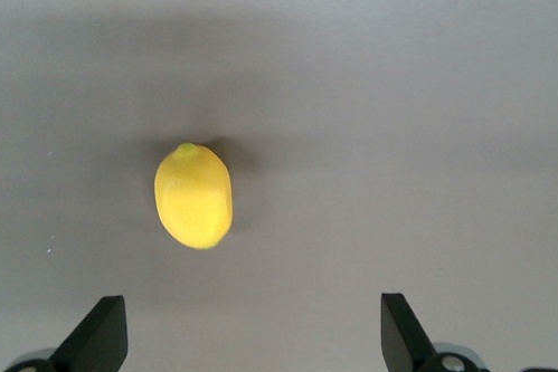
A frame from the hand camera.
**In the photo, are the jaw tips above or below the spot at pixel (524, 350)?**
above

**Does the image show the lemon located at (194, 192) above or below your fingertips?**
above

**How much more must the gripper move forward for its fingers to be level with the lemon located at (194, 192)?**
about 16.9 centimeters

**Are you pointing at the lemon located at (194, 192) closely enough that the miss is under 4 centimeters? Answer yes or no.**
no

